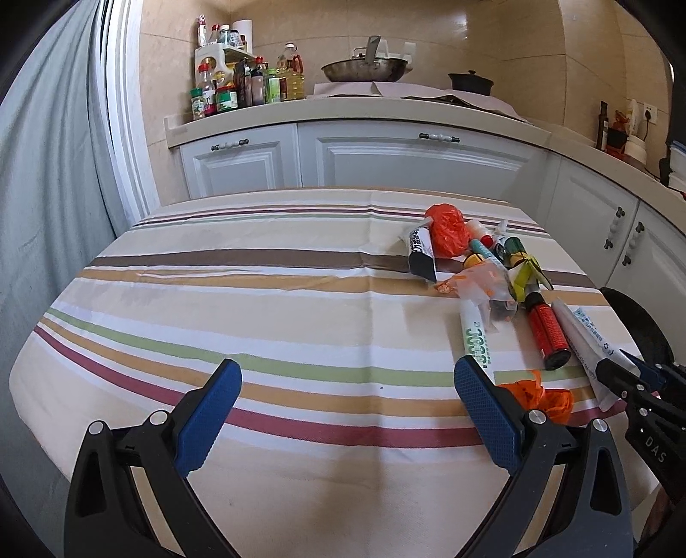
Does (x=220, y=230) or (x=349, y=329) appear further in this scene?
(x=220, y=230)

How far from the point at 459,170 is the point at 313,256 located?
0.630m

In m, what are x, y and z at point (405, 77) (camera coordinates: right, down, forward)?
(0.270, -0.959, 0.894)

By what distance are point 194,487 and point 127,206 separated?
69.3 cm

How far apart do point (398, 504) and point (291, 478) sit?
0.055 meters

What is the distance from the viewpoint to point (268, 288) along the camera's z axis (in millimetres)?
227

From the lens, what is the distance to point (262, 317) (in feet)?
0.649

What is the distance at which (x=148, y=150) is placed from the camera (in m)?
0.509

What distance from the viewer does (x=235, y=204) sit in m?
0.407

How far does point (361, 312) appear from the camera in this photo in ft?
0.663

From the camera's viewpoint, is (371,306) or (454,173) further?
(454,173)

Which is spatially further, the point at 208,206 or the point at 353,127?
the point at 353,127

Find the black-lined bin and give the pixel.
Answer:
(639, 326)

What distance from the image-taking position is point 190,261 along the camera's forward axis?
0.268m

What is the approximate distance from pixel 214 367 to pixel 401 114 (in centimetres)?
69.5

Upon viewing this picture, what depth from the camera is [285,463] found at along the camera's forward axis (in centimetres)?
11.2

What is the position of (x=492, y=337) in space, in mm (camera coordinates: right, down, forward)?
(111, 37, 177)

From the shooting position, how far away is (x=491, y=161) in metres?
0.642
